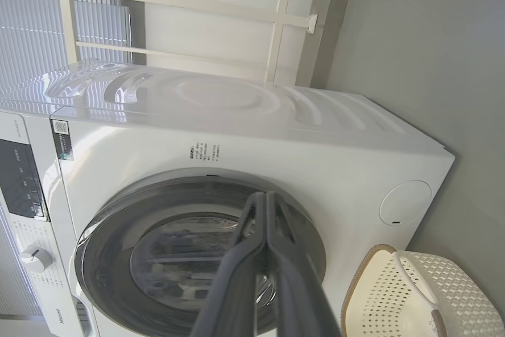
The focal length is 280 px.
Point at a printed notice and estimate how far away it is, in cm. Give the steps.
Location: (205, 151)
Endpoints: (190, 149), (220, 153)
Size in pixels = sqrt((220 - 190)**2 + (153 - 149)**2) = 30 px
Real size ~ 4.6 cm
Depth = focal length * real size / size in pixels = 280 * 4.6 / 30 = 42.9 cm
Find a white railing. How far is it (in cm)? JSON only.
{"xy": [278, 17], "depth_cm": 105.1}
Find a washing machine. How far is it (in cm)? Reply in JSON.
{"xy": [134, 149], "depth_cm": 41.5}
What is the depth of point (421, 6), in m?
0.631
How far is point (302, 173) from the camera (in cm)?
46.9
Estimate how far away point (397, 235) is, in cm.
57.1
